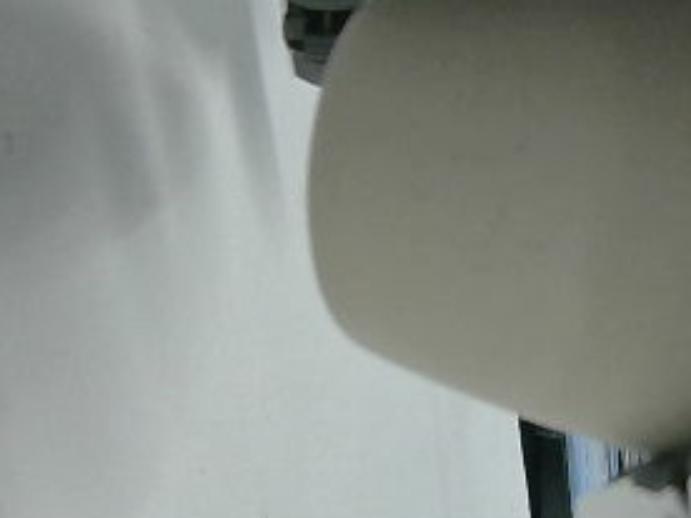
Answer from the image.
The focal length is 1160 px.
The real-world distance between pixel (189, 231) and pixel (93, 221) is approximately 37 millimetres.
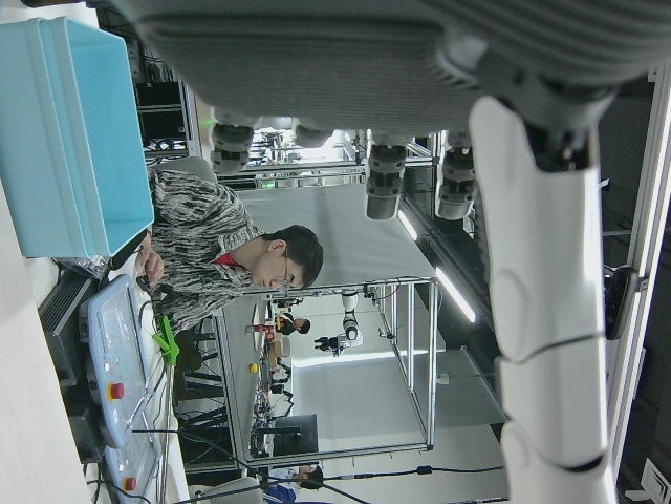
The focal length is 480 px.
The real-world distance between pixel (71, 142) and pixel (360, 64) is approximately 729 millimetres.
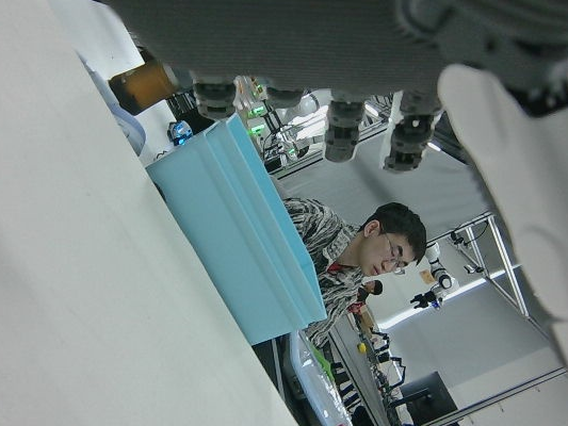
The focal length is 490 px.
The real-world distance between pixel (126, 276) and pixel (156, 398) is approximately 86 millimetres.
